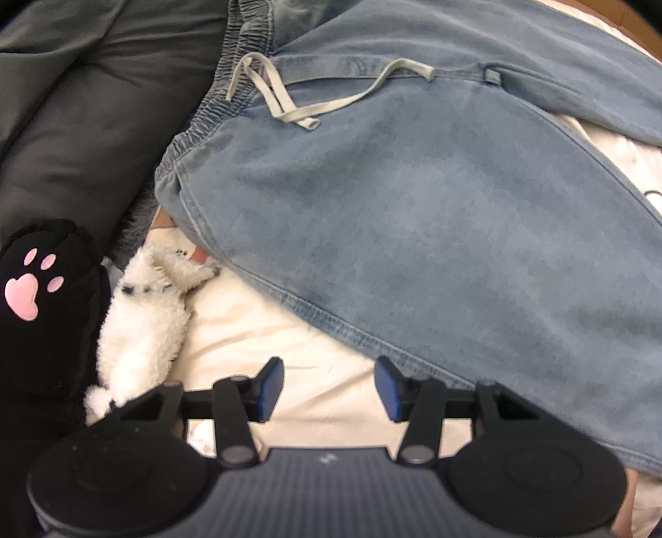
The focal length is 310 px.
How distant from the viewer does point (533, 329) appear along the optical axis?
19.1 cm

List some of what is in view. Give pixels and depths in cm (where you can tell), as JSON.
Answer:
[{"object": "white fluffy toy", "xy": [145, 315]}, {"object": "light blue jeans", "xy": [414, 199], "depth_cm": 23.3}, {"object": "black paw-print plush", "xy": [37, 290]}, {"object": "cream printed sheet", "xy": [257, 331], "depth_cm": 26.5}, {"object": "dark grey quilt", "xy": [83, 104]}]

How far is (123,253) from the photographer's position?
336 mm

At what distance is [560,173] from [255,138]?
29.5 cm

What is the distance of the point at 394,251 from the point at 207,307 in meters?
0.178

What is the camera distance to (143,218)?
1.101 feet

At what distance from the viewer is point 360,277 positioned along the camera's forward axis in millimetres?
237

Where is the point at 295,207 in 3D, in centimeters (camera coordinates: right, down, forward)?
(-2.9, -7.1, 25.1)

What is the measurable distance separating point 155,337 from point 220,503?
23.0 cm

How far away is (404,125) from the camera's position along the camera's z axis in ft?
0.791

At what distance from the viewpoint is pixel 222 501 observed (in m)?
0.045

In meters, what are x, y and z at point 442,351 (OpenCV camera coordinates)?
(0.083, 0.045, 0.213)

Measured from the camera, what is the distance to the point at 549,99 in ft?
0.645

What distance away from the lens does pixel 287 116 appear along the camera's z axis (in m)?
0.270

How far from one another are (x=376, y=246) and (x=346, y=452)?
19.1 centimetres

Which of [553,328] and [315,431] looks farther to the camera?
[315,431]

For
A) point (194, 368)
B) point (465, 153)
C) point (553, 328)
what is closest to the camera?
point (553, 328)
